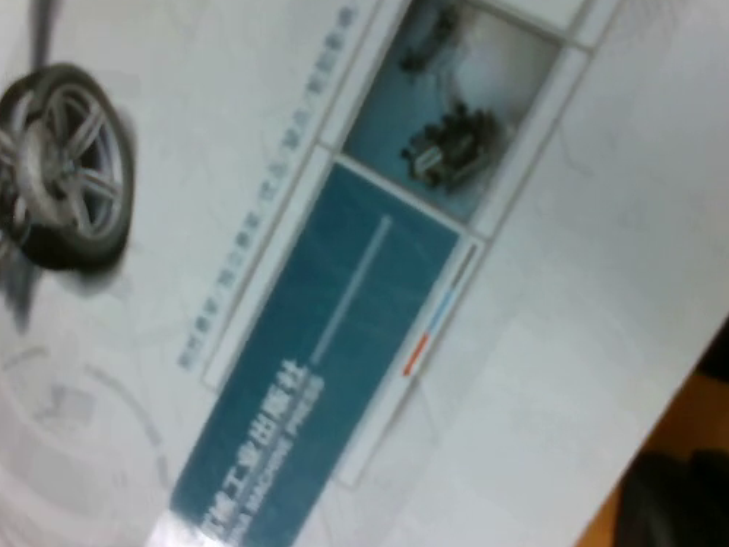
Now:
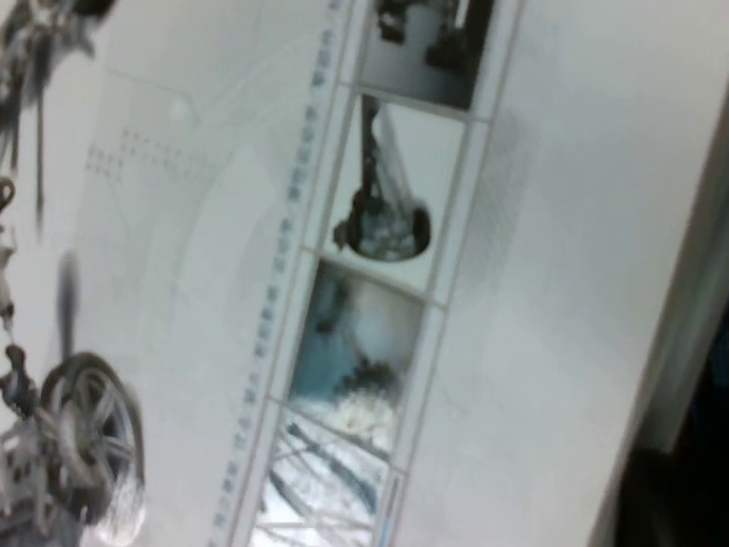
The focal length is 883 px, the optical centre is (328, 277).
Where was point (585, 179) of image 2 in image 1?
out of view
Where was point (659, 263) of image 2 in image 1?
out of view
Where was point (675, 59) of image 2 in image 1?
out of view
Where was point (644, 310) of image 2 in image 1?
out of view
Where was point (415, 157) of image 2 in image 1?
out of view
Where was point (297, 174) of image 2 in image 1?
out of view
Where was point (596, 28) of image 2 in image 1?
out of view
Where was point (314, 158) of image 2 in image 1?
out of view
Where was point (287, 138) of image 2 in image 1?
out of view
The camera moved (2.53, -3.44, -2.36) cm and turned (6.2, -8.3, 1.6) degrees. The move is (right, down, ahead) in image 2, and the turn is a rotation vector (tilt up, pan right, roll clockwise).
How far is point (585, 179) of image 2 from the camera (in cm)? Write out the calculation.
In image 1: out of view, so can't triangulate
Estimated depth ~ 12.4 cm
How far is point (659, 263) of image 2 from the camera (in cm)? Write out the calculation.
In image 1: out of view, so can't triangulate
Estimated depth ~ 11.9 cm
